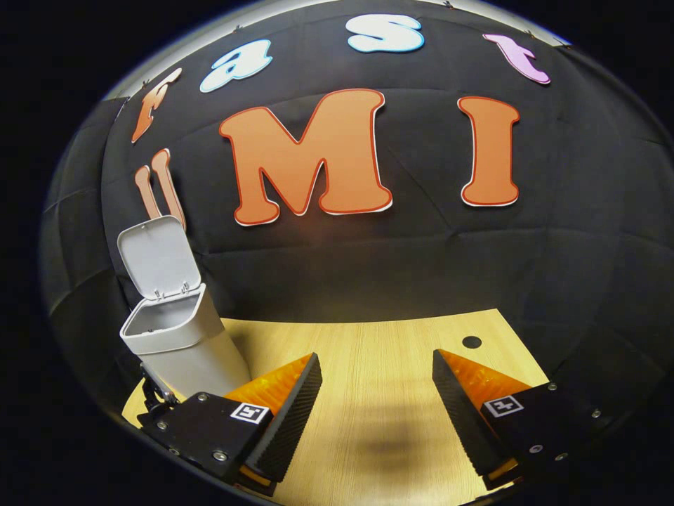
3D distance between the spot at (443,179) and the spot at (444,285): 13 in
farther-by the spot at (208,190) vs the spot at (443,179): 3 in
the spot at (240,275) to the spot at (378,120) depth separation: 10 in
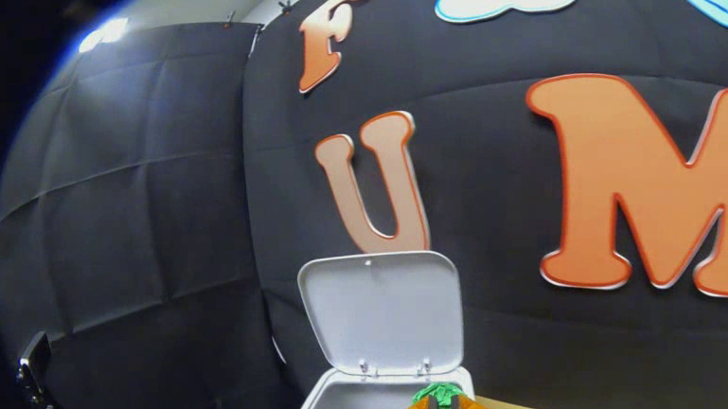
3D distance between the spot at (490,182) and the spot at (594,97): 8 in
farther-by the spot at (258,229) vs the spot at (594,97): 18 in
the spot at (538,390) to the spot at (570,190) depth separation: 3 in
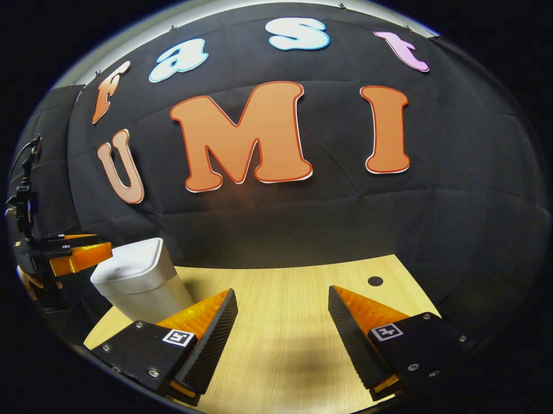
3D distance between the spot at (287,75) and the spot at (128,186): 27 in
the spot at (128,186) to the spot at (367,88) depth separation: 6 in
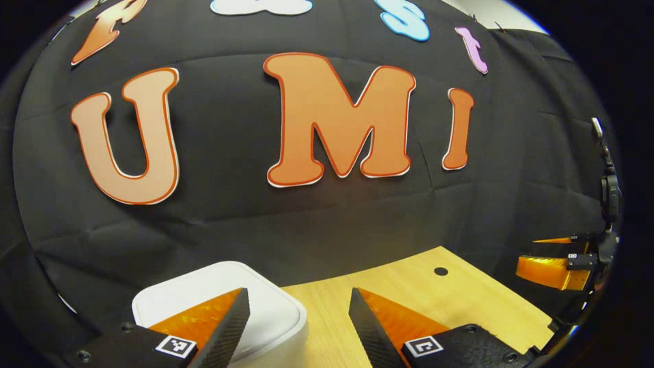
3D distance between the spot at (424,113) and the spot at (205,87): 20 in
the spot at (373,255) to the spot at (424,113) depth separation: 6 in
